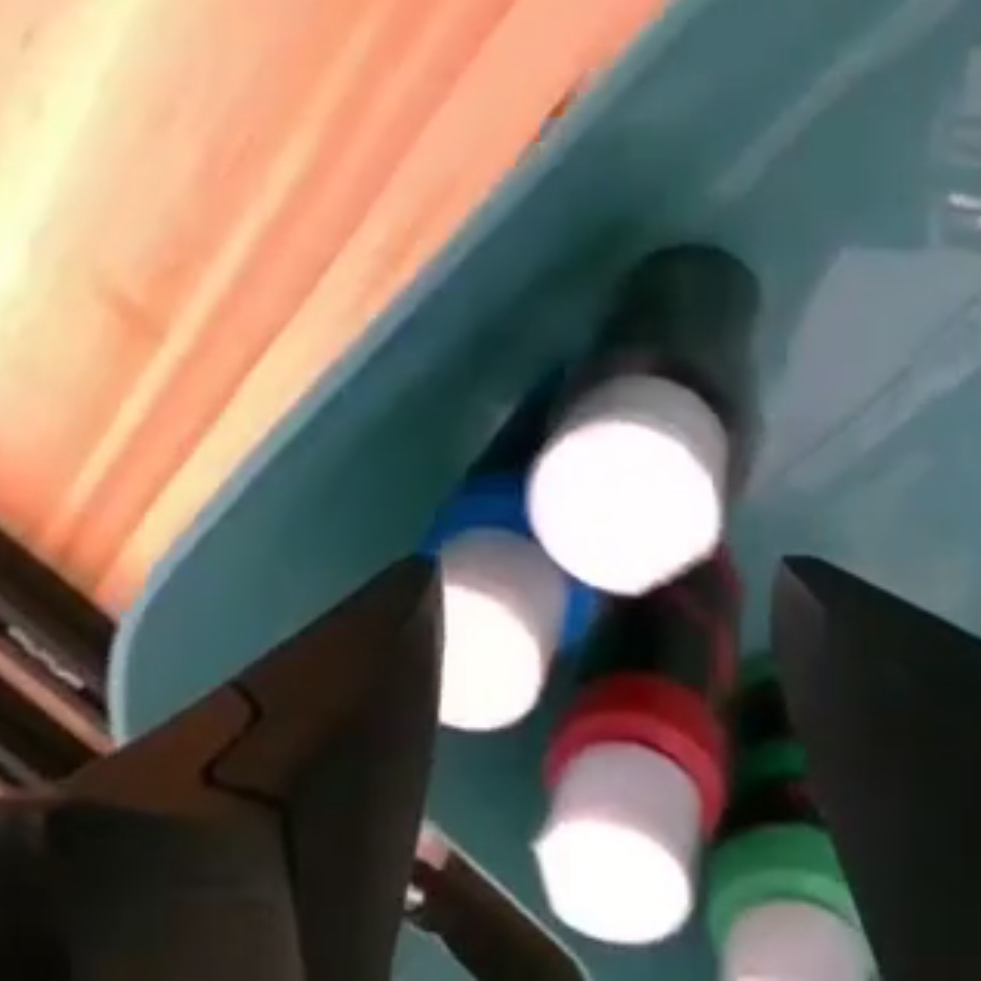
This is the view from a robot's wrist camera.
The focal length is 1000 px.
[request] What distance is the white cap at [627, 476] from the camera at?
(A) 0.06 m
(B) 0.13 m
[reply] (B) 0.13 m
